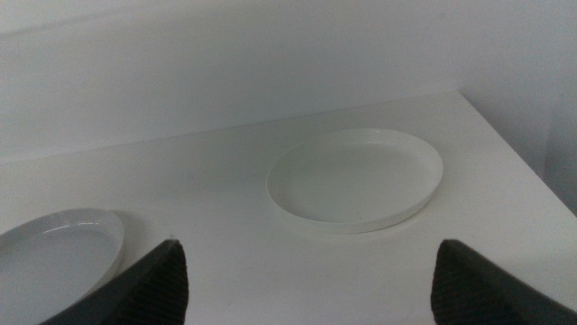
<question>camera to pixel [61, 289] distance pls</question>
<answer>Approximately 385 millimeters</answer>
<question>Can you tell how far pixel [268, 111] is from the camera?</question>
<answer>Approximately 629 millimeters</answer>
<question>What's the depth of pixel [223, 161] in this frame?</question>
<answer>Approximately 557 millimeters</answer>
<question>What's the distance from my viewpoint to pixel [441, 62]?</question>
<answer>Approximately 586 millimeters</answer>
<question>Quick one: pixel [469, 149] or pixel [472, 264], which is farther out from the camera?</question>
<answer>Pixel [469, 149]</answer>
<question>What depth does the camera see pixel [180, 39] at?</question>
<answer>Approximately 574 millimeters</answer>
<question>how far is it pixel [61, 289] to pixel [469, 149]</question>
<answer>Approximately 448 millimeters</answer>
